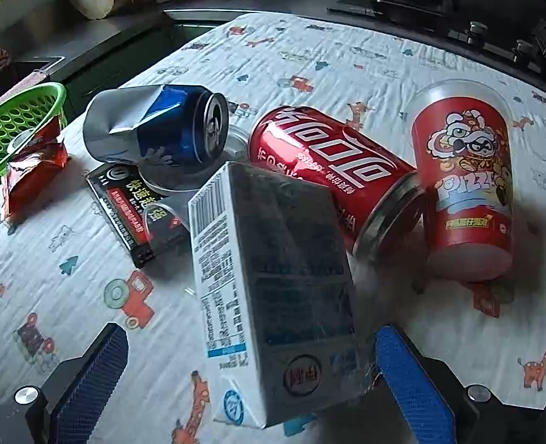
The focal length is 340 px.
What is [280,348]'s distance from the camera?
114 mm

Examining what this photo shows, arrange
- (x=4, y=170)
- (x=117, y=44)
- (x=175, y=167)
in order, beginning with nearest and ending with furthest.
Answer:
1. (x=175, y=167)
2. (x=4, y=170)
3. (x=117, y=44)

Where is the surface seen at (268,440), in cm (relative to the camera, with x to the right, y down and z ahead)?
(0.0, 11.4, 14.9)

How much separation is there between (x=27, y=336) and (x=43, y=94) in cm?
47.2

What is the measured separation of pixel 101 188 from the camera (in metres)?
0.25

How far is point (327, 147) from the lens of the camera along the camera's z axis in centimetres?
18.9

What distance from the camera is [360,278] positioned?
0.20 meters

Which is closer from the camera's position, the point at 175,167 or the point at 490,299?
the point at 490,299

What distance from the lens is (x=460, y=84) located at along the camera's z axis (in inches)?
7.65

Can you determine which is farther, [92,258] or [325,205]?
[92,258]

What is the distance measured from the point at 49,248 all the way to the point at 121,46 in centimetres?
67.6

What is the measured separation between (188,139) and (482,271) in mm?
214

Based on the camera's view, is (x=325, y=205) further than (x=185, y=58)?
No

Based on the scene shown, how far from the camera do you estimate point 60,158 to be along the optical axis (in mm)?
277

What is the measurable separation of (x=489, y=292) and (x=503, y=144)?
98 mm

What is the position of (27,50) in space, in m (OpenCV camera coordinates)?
(-0.812, -0.598, 0.791)

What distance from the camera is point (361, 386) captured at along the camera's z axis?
0.14m

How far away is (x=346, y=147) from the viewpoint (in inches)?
7.31

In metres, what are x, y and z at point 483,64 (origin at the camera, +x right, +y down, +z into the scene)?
(0.370, -0.274, 0.450)

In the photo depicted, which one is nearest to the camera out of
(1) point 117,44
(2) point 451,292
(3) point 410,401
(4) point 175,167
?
(3) point 410,401

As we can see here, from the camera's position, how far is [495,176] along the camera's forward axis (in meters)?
0.17

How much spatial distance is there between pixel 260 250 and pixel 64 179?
0.27 metres

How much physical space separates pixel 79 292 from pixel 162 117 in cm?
14.2
